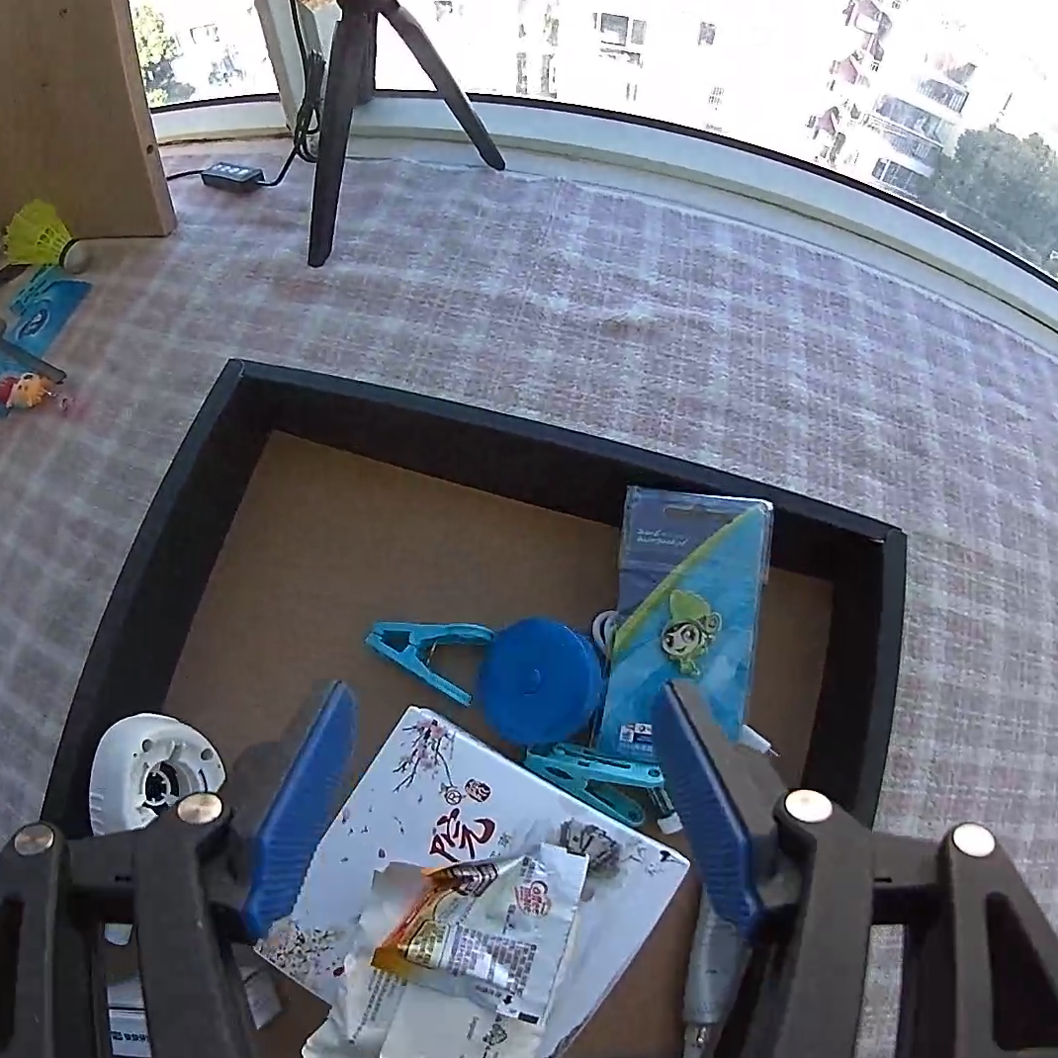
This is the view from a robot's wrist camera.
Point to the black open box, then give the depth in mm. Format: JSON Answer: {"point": [145, 564], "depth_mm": 221}
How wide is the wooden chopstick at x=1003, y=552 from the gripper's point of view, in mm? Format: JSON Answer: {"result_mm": null}
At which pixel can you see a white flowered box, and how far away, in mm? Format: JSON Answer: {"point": [432, 821], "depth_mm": 192}
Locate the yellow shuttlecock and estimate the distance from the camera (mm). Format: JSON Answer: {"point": [46, 232], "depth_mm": 330}
